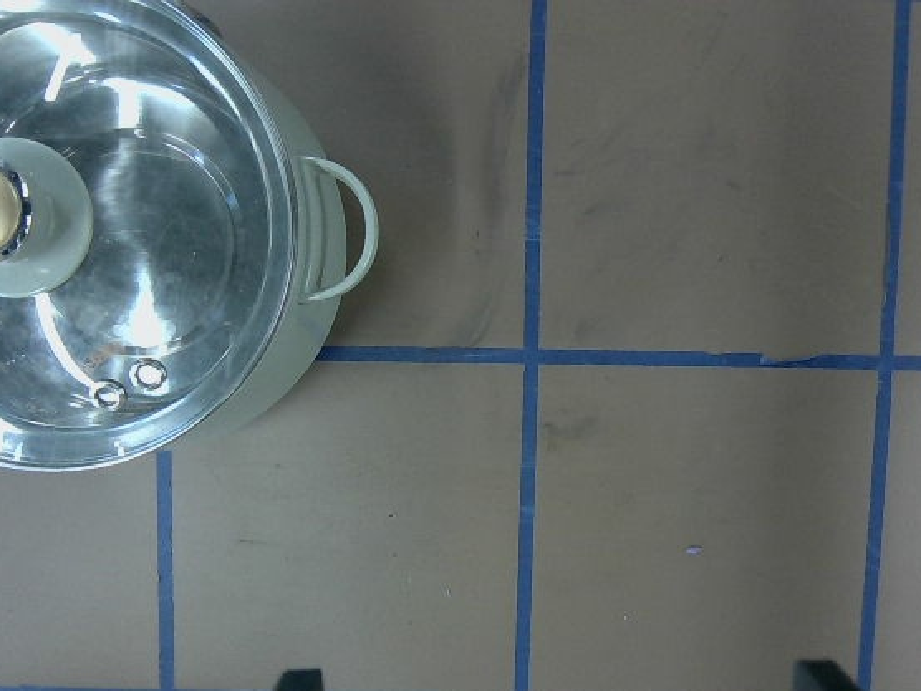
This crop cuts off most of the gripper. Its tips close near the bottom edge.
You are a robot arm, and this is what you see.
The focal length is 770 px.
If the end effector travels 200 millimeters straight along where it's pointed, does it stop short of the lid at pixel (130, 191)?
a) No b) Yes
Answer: b) Yes
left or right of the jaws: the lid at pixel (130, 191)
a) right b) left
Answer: b) left
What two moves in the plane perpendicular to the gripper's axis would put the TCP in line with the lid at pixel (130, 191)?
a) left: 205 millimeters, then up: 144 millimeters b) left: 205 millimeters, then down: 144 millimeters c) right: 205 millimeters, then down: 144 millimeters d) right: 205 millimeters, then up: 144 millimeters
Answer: a) left: 205 millimeters, then up: 144 millimeters
